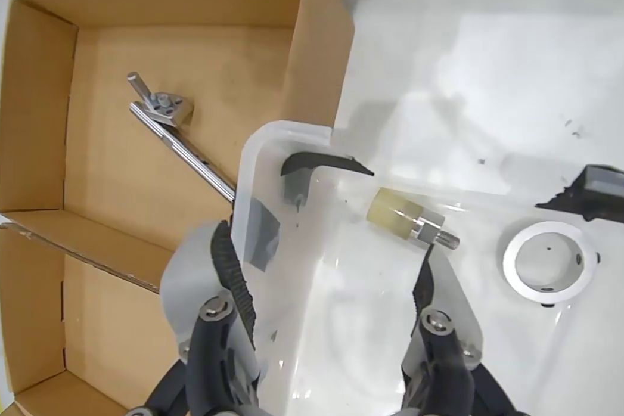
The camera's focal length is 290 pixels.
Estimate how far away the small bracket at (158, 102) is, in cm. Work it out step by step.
Physical span ≈ 5.1 cm
Edge pixels: (134, 90), (188, 118)
Span in the image = √((188 − 134)² + (118 − 90)²) = 61 px
Distance = focal length × physical span ÷ span in the image = 290 × 5.1 ÷ 61 = 24.2 cm
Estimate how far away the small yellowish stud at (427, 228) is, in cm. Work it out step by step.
Physical span ≈ 6.2 cm
Edge pixels: (371, 201), (458, 244)
Span in the image = √((458 − 371)² + (244 − 201)²) = 97 px
Distance = focal length × physical span ÷ span in the image = 290 × 6.2 ÷ 97 = 18.5 cm
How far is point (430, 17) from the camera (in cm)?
18.0
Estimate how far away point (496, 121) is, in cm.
17.6
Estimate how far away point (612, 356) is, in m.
0.168
